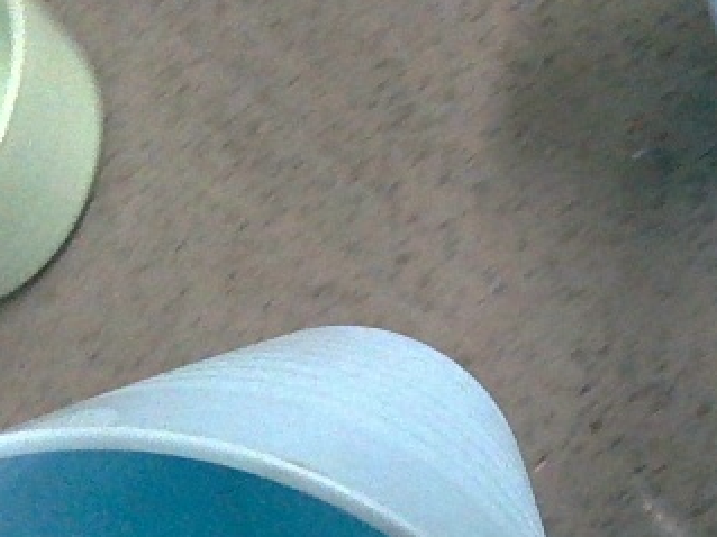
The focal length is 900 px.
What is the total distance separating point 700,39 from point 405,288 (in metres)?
0.096

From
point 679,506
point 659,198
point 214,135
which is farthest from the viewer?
point 214,135

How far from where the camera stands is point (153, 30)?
0.299 meters

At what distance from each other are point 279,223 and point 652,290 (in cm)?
10.5

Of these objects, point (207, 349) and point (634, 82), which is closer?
point (634, 82)

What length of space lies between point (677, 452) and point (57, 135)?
18.7 cm

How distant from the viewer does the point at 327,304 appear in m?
0.243

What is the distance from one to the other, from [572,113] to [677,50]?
0.097 ft

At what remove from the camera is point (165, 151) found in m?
0.283

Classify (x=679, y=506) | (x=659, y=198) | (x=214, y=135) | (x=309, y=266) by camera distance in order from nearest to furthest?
(x=679, y=506), (x=659, y=198), (x=309, y=266), (x=214, y=135)

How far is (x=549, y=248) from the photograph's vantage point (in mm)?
221

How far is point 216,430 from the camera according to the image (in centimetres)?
6.7

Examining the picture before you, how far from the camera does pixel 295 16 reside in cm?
27.6

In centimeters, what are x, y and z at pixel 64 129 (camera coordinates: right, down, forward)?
(-8.2, -3.8, 26.9)

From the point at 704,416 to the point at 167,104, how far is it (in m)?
0.184

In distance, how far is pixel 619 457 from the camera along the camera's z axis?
19.8cm

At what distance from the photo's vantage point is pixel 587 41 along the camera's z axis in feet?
0.765

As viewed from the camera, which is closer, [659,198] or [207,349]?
[659,198]

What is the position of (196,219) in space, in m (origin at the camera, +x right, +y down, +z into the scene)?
(-0.046, -0.014, 0.270)

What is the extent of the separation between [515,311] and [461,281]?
17mm

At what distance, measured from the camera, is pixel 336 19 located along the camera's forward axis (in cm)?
27.0

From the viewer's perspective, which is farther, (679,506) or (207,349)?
(207,349)

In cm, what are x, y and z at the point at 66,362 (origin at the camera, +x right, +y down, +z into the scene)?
(-8.6, 2.9, 27.7)
